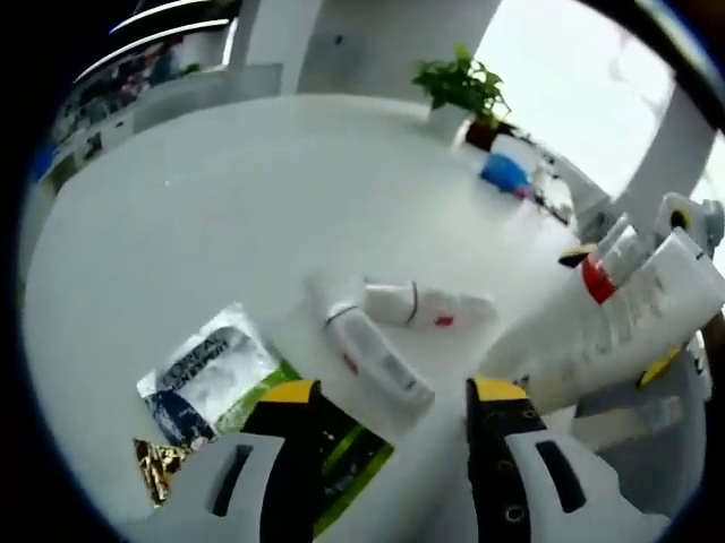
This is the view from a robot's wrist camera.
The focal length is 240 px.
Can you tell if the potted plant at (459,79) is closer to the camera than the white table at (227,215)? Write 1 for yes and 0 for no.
0

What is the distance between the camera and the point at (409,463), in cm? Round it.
The depth is 13 cm.

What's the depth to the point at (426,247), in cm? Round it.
Its depth is about 27 cm.

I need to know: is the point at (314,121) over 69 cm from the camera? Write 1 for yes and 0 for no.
0

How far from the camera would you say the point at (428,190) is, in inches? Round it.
15 in.

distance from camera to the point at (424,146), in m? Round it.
The point at (424,146) sits about 0.55 m away.

